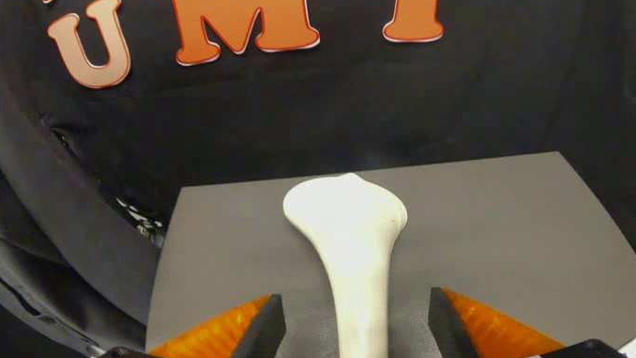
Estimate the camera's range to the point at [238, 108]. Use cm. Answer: It's roughly 83 centimeters from the lens.
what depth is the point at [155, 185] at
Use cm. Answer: The point at [155, 185] sits about 110 centimeters away.
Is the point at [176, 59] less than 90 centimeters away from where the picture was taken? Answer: yes
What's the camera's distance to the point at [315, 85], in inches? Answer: 32 inches.
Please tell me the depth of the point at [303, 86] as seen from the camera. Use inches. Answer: The point at [303, 86] sits about 32 inches away.
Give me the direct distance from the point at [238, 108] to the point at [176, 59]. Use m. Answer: Best guess: 0.25 meters.
